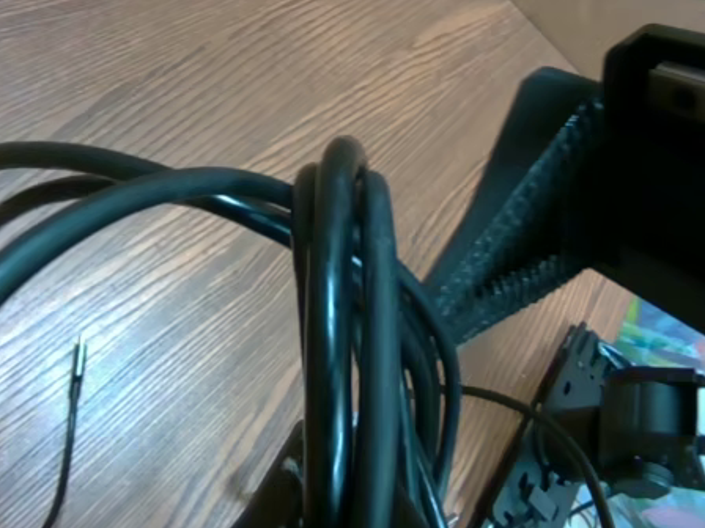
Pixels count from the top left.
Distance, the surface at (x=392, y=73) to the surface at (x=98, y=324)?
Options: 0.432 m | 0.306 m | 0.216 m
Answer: 0.432 m
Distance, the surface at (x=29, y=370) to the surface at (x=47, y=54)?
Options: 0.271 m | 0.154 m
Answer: 0.271 m
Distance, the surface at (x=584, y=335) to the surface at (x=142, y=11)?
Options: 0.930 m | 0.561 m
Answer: 0.561 m
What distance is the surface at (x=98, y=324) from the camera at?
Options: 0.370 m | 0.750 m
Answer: 0.370 m
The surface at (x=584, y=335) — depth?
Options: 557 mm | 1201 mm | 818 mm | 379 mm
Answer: 557 mm
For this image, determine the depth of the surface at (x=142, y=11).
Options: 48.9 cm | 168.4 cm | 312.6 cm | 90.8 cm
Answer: 48.9 cm
